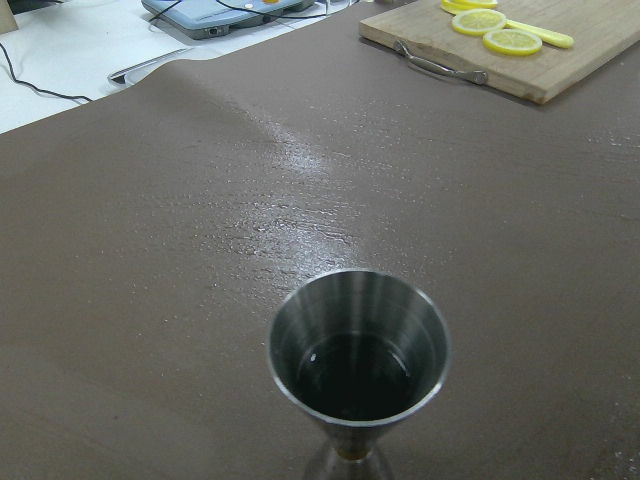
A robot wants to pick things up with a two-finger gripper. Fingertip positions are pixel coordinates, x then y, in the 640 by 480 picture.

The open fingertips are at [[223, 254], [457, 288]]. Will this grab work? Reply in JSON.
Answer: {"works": false, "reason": "misses"}

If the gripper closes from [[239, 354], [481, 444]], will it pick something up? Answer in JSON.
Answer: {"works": true}

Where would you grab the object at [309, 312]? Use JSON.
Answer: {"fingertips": [[237, 380], [472, 402]]}

